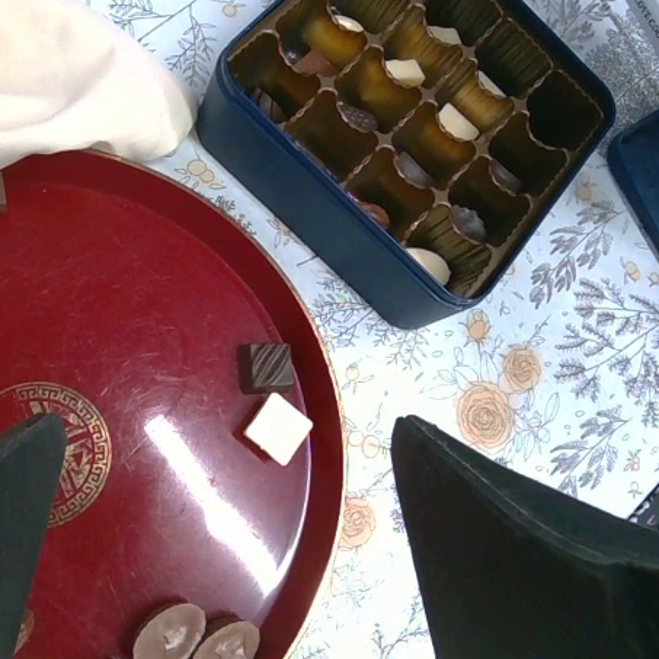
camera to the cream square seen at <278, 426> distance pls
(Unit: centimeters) 31.6 centimeters.
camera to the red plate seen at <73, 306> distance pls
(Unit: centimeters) 31.6 centimeters.
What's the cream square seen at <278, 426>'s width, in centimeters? 2.7 centimeters.
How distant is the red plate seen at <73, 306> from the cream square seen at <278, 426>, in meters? 0.120 meters.
